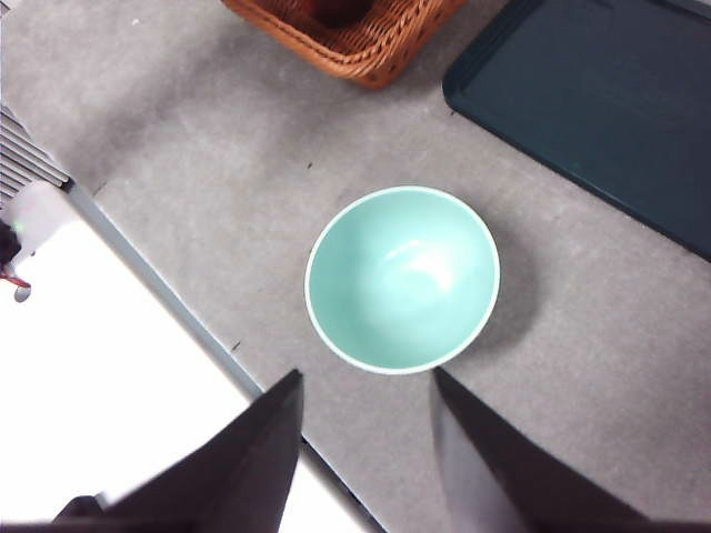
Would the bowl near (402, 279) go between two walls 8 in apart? Yes.
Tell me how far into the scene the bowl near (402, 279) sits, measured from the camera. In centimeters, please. 35.7 cm.
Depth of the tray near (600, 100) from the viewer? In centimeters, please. 35.9 cm.
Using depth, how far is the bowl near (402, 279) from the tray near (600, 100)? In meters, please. 0.190 m.
